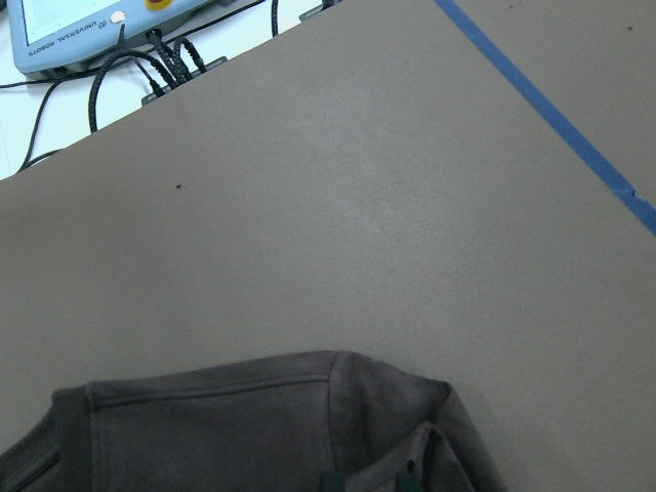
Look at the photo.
> Judge whether point 343,384 lies more than 0.52 m away from the camera.
1: Yes 2: No
2: No
> What's the depth of point 174,26 in this frame?
1: 0.48 m 2: 0.25 m
1: 0.48 m
> the depth at point 221,380?
1: 0.25 m 2: 0.46 m
1: 0.25 m
> Point 186,448 and point 127,301: which one is nearer to the camera?
1: point 127,301 2: point 186,448
2: point 186,448
> How far does the camera sit from point 140,418?
1: 0.16 m 2: 0.25 m
2: 0.25 m
> What depth would a depth sensor at the camera report for point 212,412?
1: 0.06 m 2: 0.12 m 3: 0.24 m
3: 0.24 m
> What is the direct line distance between point 140,418 and point 186,448?
1: 0.01 m 2: 0.03 m 3: 0.05 m 4: 0.02 m
2: 0.03 m
